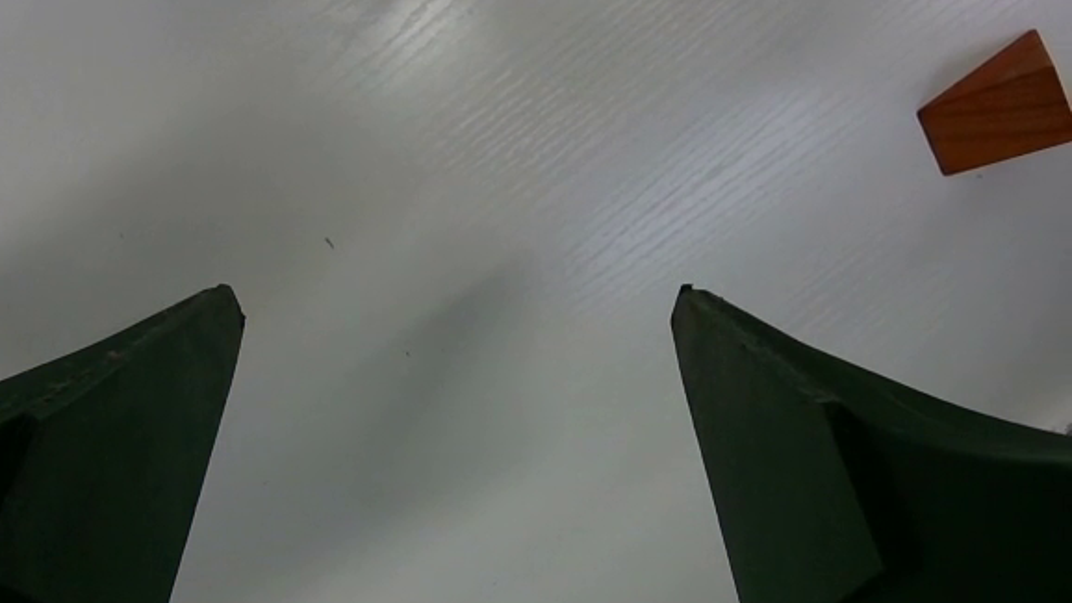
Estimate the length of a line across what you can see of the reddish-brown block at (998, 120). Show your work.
Physical span ≈ 3.4 cm
Edge pixels: (977, 69), (1013, 156)
Apparent span = √((1013 - 977)² + (156 - 69)²) = 94 px
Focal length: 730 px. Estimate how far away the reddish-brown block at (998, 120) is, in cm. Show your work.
Distance from the camera = focal length × physical span / apparent span = 730 × 3.4 / 94 = 26.4 cm
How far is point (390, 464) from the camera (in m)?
0.235
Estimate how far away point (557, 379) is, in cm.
24.5
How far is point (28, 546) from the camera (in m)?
0.083
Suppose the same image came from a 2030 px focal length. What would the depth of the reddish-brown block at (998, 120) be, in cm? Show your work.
Distance from the camera = focal length × physical span / apparent span = 2030 × 3.4 / 94 = 73.4 cm
